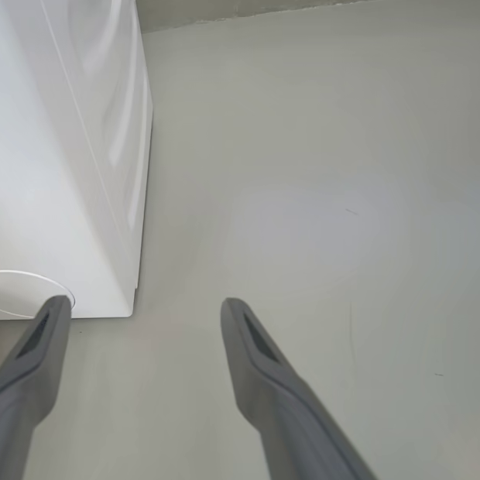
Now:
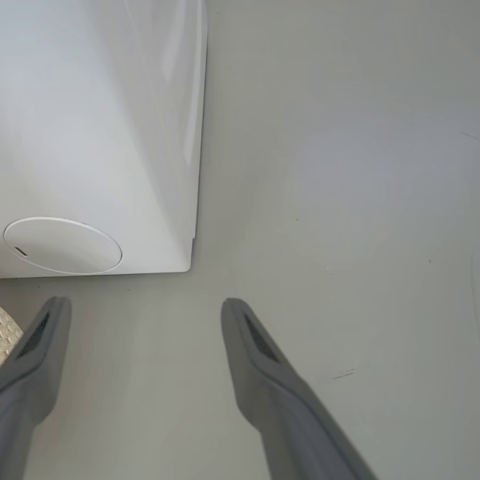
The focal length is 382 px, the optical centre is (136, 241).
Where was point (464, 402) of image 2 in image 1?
[342, 423]
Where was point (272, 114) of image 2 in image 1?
[204, 185]
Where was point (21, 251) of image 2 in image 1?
out of view
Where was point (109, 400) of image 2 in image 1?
[59, 431]
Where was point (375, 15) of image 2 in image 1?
[286, 110]
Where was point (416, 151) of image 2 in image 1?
[312, 222]
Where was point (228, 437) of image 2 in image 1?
[160, 458]
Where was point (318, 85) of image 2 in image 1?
[241, 164]
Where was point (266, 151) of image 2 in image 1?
[198, 216]
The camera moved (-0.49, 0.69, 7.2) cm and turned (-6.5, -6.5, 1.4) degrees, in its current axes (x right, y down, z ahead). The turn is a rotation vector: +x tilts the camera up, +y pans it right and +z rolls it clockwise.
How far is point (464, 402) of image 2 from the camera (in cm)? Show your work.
Match in image 1: (342, 423)
Lens distortion: too large to triangulate
Depth by eye: about 26.8 cm
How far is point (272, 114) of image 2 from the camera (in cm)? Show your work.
Match in image 1: (204, 185)
Lens distortion: small
With the camera's turn undone = (204, 185) rotated by (6.5, 6.5, -1.4) degrees = (250, 135)
Disparity in x = 250 - 272 = -22 px
Pixels from centre = 250 - 136 = 114 px
Depth = (focal length * move right - pixels from centre * move ahead) / disparity = (382 * (-0.49) - 114 * 7.2) / (-22) = (-187.18 - 820.8) / (-22) = -1007.98 / (-22) = 45.8 cm
